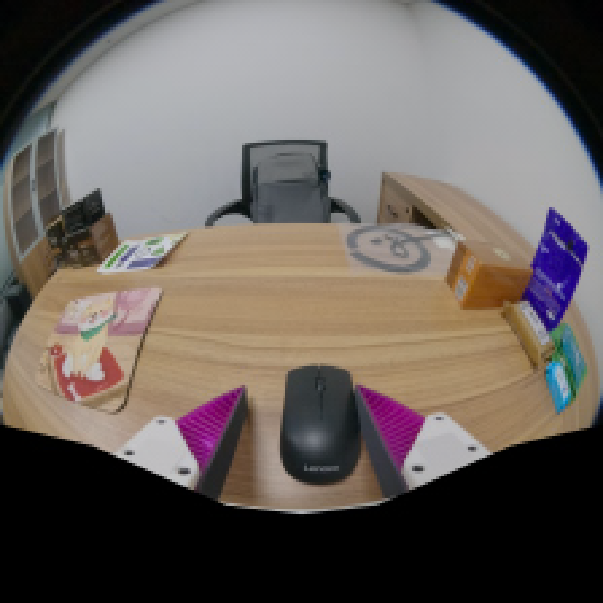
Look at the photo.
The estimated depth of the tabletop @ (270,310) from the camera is 11 in.
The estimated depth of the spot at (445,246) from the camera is 16 in.
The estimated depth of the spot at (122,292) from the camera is 12 in.
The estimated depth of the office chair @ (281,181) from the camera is 36 in.
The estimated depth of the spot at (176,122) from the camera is 42 in.
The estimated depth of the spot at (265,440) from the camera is 7 in.
